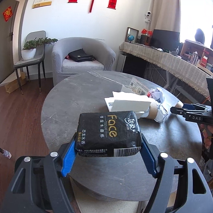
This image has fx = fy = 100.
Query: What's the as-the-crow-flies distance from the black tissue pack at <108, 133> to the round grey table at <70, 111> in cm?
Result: 12.8
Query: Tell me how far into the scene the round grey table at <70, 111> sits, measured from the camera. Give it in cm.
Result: 20.2
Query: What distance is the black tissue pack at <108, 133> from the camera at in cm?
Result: 10.1
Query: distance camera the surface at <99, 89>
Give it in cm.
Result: 29.4
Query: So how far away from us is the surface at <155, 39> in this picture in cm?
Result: 129.8
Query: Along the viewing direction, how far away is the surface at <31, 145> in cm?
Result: 57.1
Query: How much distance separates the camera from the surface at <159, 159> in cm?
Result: 6.6
